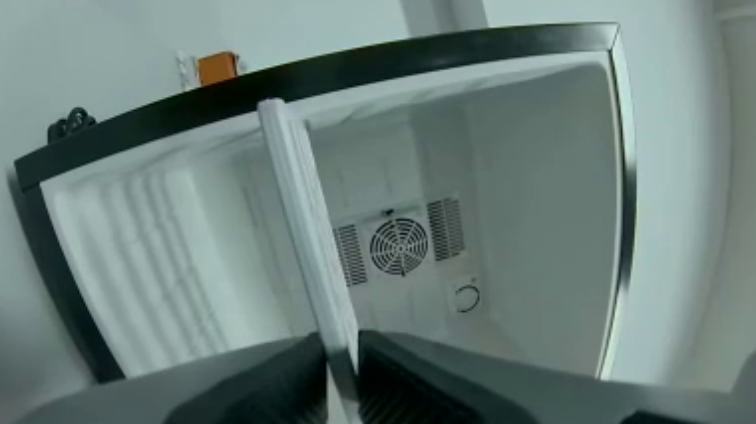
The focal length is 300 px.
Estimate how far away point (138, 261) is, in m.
0.21
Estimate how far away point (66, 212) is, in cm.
15.6
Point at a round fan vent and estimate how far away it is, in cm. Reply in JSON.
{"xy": [400, 241], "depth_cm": 40.6}
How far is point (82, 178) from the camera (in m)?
0.16
